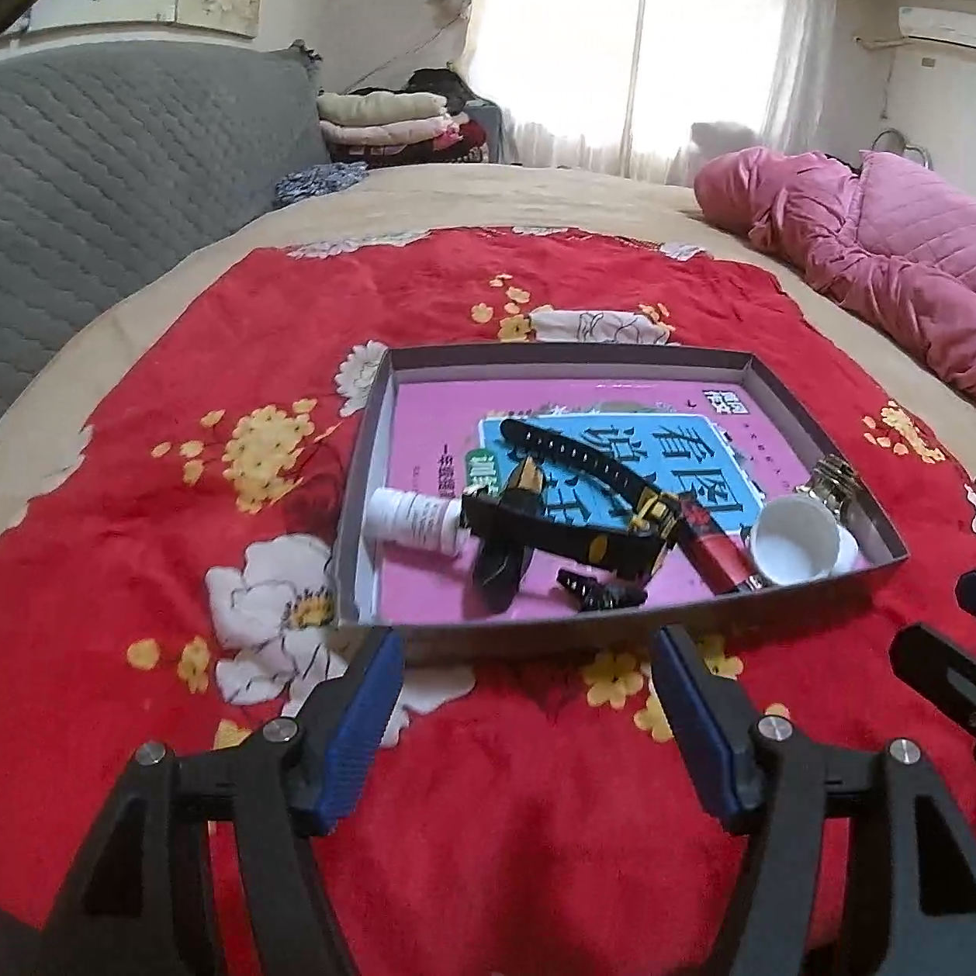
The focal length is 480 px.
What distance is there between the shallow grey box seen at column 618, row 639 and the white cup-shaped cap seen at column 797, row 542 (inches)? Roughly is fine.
4

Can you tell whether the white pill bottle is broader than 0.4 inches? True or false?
True.

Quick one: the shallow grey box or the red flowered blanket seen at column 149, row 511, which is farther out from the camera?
red flowered blanket

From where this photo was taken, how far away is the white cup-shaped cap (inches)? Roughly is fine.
9

